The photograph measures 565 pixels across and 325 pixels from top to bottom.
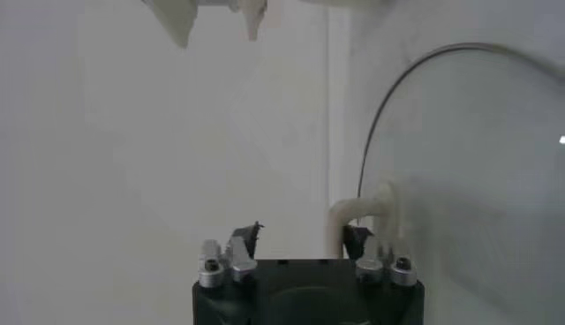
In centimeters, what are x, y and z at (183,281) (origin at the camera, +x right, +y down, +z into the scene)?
(-18.4, 21.5, 52.9)

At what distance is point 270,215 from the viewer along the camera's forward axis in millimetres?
542

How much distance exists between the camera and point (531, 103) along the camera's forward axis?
12.8 cm

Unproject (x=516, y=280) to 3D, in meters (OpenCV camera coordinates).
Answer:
(0.110, 0.055, 0.137)

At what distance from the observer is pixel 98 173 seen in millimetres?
492

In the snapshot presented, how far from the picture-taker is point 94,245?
506 millimetres

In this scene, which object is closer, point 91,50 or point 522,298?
point 522,298

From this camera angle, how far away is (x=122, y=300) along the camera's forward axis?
0.519 metres

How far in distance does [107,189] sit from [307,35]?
0.451 meters

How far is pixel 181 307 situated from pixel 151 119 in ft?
1.133

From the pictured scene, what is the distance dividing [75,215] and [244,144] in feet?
1.041

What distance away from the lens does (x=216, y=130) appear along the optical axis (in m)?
0.514

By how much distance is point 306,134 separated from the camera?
0.544m

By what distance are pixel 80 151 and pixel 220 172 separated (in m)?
0.235

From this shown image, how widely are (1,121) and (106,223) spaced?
231 millimetres

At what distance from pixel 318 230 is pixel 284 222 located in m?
0.069

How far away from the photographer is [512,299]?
13.9cm

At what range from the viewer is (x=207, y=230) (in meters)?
0.522

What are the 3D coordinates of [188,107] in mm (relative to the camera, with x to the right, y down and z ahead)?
(-166, -98, 503)

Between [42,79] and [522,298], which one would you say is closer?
[522,298]

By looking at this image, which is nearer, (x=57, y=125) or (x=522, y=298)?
(x=522, y=298)
